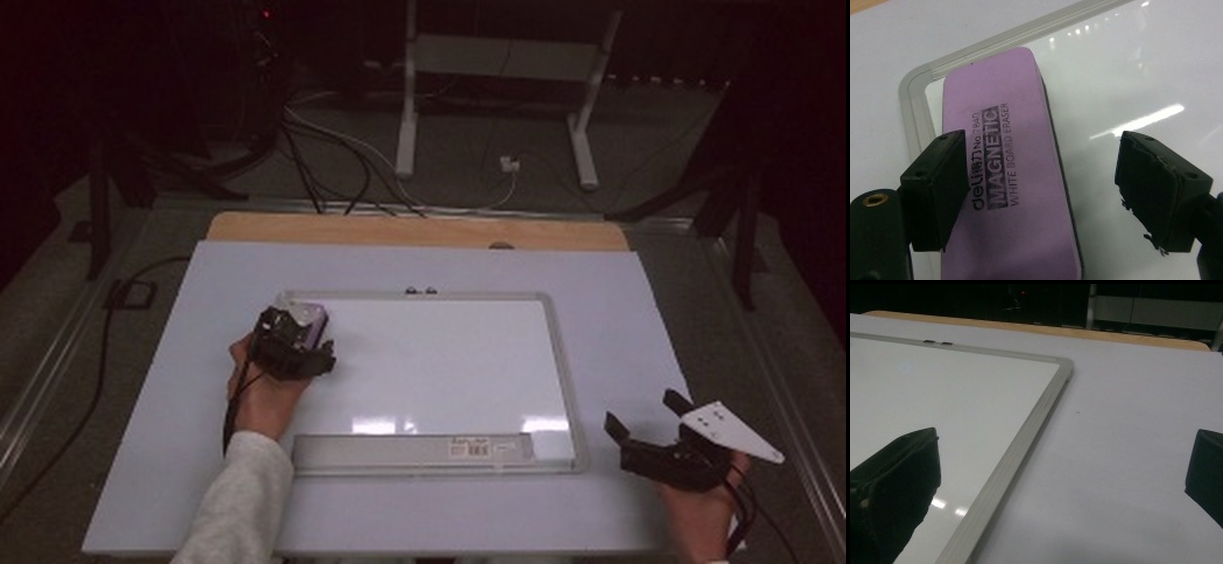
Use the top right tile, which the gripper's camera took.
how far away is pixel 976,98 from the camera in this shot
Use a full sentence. Pixel 976,98 has a depth from the camera of 9.7 centimeters.
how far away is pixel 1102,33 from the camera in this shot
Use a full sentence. Pixel 1102,33 has a depth from the camera of 17.0 centimeters.
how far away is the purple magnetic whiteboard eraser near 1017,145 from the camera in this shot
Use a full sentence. The purple magnetic whiteboard eraser near 1017,145 has a depth from the camera of 8.7 centimeters.
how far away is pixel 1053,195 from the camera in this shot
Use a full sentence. Pixel 1053,195 has a depth from the camera of 7.8 centimeters.
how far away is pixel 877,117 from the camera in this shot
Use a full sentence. Pixel 877,117 has a depth from the camera of 17.2 centimeters.
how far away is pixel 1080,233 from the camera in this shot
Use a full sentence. Pixel 1080,233 has a depth from the camera of 11.9 centimeters.
